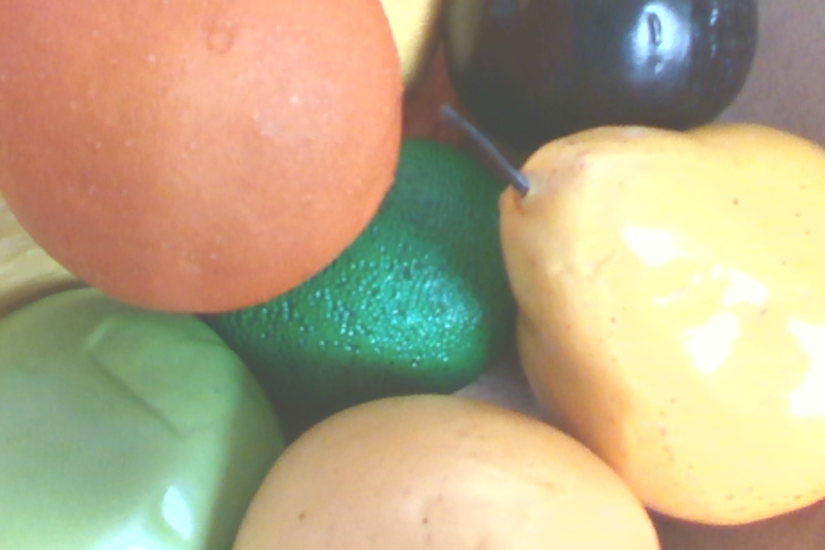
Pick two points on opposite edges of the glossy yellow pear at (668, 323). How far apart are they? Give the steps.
True span ~ 7.3 cm
Edge pixels: (668, 133), (668, 515)
Apparent span = 515 - 133 = 382 px
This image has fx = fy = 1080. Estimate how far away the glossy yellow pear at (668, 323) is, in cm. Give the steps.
Depth = focal length * true span / apparent span = 1080 * 7.3 / 382 = 20.6 cm
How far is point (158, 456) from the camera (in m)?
0.201
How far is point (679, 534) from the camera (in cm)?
23.6
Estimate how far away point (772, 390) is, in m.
0.191
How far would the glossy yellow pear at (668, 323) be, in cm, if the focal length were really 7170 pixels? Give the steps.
Depth = focal length * true span / apparent span = 7170 * 7.3 / 382 = 137.0 cm
